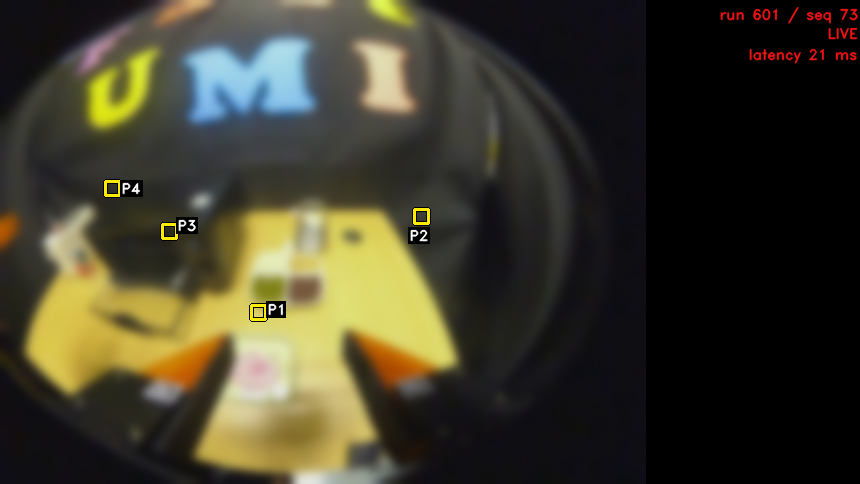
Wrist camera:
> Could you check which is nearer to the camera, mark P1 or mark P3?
mark P3
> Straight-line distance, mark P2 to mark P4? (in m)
1.05
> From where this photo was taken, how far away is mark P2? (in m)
0.65
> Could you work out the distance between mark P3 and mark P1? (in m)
0.23
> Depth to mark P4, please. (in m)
0.45
